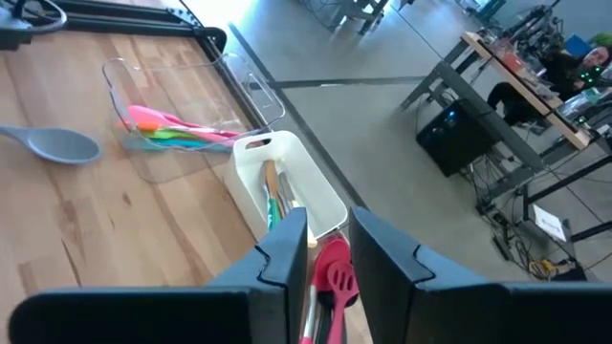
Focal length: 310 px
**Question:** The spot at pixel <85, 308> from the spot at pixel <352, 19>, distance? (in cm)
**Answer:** Close to 423.3cm.

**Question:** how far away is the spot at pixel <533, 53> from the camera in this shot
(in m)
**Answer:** The depth is 2.493m.

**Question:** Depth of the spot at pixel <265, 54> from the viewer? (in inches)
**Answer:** 97.7in.

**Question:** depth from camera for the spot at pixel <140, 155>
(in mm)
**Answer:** The camera is 490mm from the spot at pixel <140, 155>.

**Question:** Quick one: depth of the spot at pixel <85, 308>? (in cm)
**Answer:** Estimated at 3.4cm.

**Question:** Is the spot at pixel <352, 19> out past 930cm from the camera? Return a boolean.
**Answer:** False

